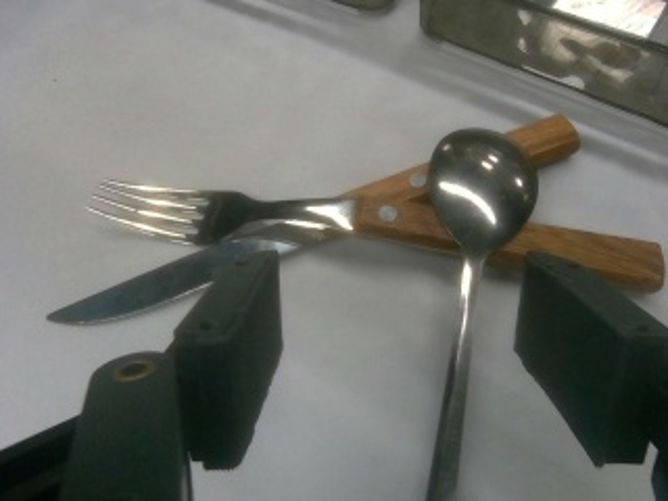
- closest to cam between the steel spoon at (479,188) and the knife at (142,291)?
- the steel spoon
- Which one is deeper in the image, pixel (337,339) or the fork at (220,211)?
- the fork at (220,211)
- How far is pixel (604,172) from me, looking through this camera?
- about 16.2 centimetres
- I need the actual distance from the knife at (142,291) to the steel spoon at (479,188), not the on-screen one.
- about 12.4 centimetres
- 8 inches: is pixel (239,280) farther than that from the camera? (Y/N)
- N
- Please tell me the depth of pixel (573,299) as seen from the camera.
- about 7.8 centimetres
